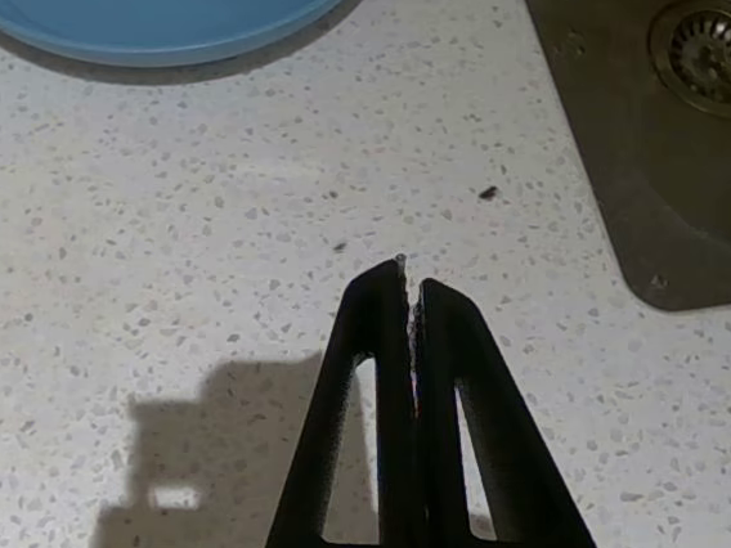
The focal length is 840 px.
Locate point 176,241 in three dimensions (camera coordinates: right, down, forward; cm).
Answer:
(-6.4, -1.1, 28.1)

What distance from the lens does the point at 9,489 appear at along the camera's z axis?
0.238 metres

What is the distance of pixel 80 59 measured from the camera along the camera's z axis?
294 millimetres

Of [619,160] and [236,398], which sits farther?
[619,160]

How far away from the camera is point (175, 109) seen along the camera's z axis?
30.6cm

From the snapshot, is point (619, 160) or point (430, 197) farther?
point (619, 160)

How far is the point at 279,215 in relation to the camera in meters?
0.290

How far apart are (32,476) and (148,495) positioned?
35mm

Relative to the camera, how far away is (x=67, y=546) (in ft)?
0.760

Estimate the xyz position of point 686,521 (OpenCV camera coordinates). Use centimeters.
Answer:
(9.6, 7.5, 25.1)

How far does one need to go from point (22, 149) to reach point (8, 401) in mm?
94

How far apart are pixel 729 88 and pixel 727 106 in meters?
0.017

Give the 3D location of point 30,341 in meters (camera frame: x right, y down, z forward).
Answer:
(-0.107, 0.022, 0.259)

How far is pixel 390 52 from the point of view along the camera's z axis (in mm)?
328

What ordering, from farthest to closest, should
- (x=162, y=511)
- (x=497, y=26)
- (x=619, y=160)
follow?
(x=619, y=160) > (x=497, y=26) > (x=162, y=511)

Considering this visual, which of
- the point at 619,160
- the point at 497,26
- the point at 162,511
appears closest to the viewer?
the point at 162,511

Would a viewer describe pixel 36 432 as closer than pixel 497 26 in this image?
Yes

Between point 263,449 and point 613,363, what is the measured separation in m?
0.116

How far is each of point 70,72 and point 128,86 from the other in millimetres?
23

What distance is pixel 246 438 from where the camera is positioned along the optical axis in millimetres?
252

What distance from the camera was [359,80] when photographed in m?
0.320

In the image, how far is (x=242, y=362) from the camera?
0.863 ft

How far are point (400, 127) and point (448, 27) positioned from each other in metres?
0.054
